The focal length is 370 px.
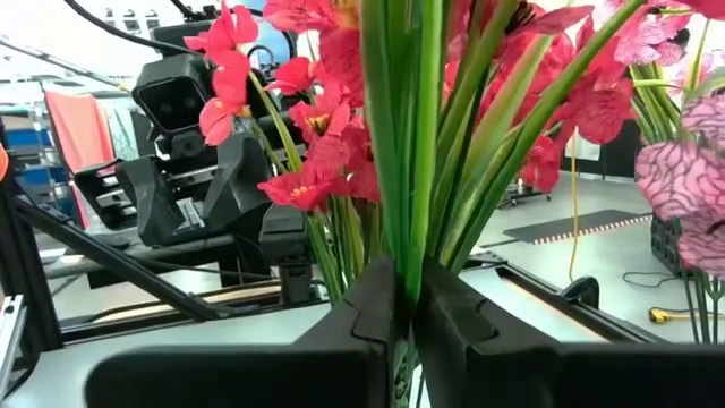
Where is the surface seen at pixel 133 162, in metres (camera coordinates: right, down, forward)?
(-0.174, -0.032, 0.270)

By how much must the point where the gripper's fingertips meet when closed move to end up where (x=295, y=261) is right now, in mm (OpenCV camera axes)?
(-125, 71, 475)

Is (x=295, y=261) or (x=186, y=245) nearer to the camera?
(x=295, y=261)

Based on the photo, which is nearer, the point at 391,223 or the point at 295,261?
the point at 391,223

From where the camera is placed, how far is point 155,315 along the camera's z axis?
2.088 feet

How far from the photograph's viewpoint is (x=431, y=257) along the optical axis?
0.320ft

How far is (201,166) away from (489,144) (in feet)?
0.820

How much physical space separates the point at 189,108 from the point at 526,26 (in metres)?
0.262

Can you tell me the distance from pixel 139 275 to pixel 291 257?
9.58 inches

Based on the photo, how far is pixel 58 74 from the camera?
8.595 ft

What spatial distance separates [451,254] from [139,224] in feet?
0.709

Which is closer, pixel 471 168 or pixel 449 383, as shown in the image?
pixel 449 383

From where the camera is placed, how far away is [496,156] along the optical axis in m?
0.111

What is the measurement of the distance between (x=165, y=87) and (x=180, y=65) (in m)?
0.022

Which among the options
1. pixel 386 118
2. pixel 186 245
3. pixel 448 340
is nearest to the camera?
pixel 448 340

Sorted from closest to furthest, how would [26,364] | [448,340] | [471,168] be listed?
[448,340], [471,168], [26,364]

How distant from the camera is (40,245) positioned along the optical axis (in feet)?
1.639

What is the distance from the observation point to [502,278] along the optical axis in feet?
2.197

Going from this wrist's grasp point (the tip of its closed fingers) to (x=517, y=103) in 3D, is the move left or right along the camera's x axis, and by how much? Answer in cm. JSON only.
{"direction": "right", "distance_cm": 3.4}

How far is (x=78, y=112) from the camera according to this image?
2.237 m

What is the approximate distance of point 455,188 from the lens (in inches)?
4.27

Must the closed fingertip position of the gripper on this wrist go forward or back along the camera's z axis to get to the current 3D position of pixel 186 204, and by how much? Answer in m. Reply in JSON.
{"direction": "forward", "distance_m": 0.184}

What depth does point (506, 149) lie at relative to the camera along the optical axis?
0.365 ft

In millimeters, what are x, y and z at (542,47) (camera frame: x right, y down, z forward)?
(50, -45, 105)

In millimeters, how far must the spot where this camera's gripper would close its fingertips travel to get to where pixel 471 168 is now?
36

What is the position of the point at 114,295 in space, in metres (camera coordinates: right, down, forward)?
(-0.530, 0.189, 0.762)

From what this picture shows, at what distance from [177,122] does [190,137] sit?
0.053ft
